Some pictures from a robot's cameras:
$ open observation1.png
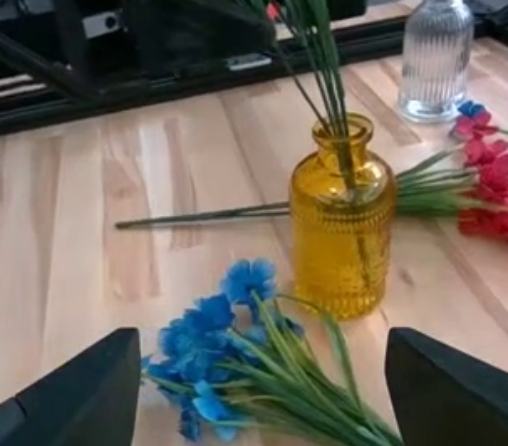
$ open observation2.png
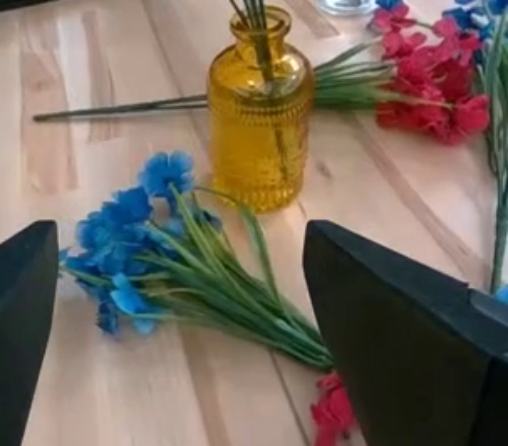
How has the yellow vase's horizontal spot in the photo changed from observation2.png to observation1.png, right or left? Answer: right
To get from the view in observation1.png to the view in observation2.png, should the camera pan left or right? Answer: right
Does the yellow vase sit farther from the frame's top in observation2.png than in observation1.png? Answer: no
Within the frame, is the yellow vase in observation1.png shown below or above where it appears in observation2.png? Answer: below
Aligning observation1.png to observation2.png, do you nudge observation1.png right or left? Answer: left
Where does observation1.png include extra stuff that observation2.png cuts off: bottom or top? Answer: top
